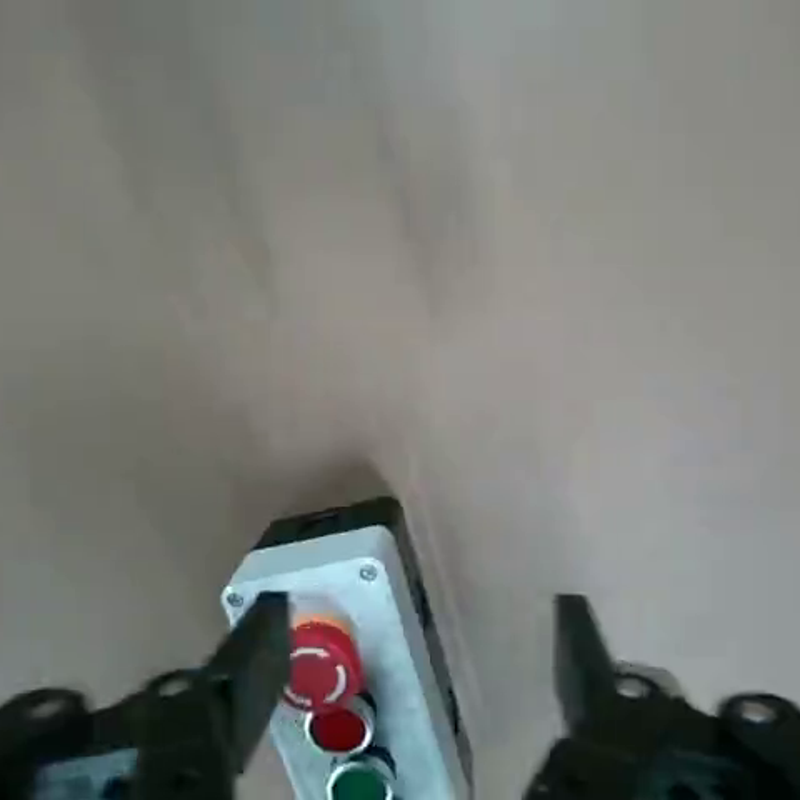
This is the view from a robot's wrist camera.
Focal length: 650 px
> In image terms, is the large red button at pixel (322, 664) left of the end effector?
yes
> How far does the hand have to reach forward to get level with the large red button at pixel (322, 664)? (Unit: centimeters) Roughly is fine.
approximately 9 cm
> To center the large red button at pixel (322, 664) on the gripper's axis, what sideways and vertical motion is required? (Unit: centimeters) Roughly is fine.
left by 5 cm, then down by 6 cm
